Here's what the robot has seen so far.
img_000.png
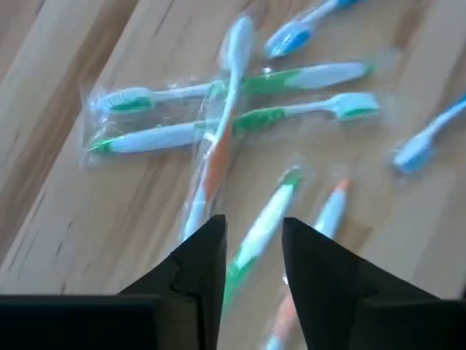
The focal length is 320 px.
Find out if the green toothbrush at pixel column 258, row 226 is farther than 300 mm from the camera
No

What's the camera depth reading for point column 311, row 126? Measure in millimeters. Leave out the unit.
217

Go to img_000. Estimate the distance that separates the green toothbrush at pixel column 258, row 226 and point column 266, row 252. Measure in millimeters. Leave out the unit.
19

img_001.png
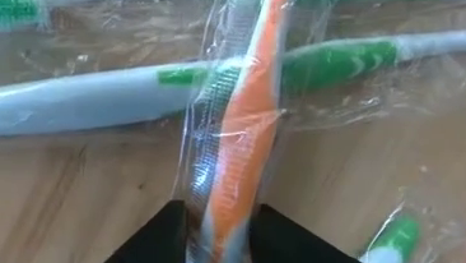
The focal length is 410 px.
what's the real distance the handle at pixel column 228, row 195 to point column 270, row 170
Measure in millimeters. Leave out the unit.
18

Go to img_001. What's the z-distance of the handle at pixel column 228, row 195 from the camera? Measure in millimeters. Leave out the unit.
94

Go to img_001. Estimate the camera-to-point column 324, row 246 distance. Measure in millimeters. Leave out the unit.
78

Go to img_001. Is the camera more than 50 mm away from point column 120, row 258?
Yes

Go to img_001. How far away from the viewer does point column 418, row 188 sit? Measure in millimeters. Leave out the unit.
119

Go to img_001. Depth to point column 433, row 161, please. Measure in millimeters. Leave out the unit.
119

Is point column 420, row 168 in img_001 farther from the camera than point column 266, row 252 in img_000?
No

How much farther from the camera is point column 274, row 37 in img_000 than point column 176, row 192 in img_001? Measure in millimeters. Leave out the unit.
105

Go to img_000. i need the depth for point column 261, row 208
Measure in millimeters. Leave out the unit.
211

